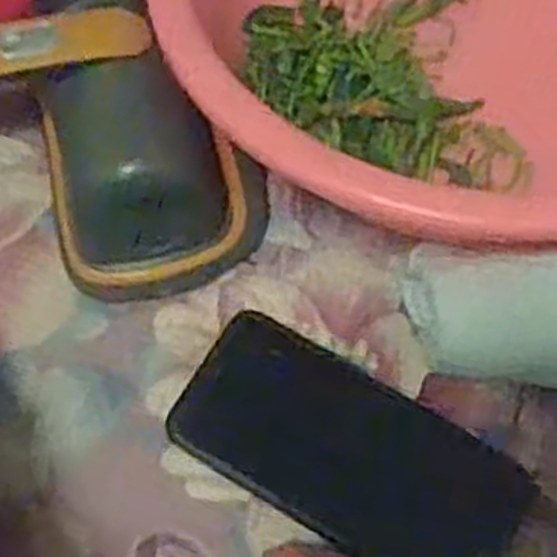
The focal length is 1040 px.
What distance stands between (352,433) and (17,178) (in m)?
0.232

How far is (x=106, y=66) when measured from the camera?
1.683 ft

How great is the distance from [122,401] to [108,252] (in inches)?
2.95

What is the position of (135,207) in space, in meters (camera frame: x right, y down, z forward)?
(-0.072, -0.036, 0.521)

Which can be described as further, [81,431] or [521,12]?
[521,12]

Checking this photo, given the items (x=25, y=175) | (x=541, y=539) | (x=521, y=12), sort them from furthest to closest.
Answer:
(x=521, y=12)
(x=25, y=175)
(x=541, y=539)

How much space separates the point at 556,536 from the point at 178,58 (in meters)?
0.291

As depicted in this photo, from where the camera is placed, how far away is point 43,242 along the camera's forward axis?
552 millimetres

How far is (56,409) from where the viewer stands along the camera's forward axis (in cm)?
51.4

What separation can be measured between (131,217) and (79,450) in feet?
0.385

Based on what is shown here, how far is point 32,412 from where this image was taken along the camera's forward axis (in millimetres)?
512

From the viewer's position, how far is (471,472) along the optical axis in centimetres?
51.7

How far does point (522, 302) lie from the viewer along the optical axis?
19.09 inches

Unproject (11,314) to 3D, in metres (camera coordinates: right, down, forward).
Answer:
(-0.137, 0.019, 0.530)

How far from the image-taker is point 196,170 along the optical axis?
0.531 meters

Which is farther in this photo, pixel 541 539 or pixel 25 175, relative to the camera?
pixel 25 175

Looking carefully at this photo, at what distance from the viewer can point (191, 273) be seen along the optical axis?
54.3 cm

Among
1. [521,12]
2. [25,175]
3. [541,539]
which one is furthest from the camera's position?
[521,12]

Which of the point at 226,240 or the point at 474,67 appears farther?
the point at 474,67

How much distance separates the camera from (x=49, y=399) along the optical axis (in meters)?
0.515

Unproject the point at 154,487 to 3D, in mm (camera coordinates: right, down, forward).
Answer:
(-59, 99, 495)

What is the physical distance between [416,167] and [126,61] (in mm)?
167

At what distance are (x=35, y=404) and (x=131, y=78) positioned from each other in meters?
0.169
